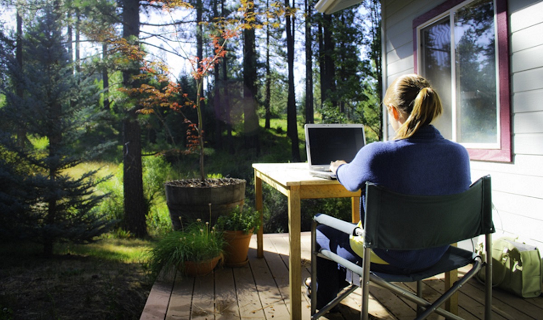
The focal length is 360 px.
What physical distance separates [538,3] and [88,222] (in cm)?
523

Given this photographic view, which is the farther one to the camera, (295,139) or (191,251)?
(295,139)

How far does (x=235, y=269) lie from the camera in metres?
2.96

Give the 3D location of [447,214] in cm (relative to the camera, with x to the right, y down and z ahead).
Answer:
(66, 20, 134)

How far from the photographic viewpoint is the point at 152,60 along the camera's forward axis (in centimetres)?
537

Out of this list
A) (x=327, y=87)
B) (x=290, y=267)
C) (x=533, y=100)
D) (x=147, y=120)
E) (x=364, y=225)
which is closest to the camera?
(x=364, y=225)

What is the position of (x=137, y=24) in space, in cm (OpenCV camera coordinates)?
(-247, -250, 666)

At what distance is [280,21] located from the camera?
13.7 metres

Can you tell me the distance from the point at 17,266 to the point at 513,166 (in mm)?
5097

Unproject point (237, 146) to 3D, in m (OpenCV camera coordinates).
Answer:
(-1.63, -0.66, 17.44)

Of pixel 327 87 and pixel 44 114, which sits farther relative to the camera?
pixel 327 87

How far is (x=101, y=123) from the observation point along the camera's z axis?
6.90 meters

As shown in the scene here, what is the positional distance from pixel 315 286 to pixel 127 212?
5.91 metres

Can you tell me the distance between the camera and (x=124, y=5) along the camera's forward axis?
21.2ft

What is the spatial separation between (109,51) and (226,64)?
12.7m

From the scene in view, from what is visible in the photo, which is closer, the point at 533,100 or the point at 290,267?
the point at 290,267

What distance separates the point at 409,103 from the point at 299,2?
14507 millimetres

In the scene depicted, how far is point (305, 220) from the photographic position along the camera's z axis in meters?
6.15

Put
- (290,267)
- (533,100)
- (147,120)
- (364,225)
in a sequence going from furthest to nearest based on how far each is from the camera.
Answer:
(147,120)
(533,100)
(290,267)
(364,225)

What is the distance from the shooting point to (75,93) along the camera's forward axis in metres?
4.97

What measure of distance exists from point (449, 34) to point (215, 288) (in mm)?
2878

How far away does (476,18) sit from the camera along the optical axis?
288 cm

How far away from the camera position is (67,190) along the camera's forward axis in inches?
185
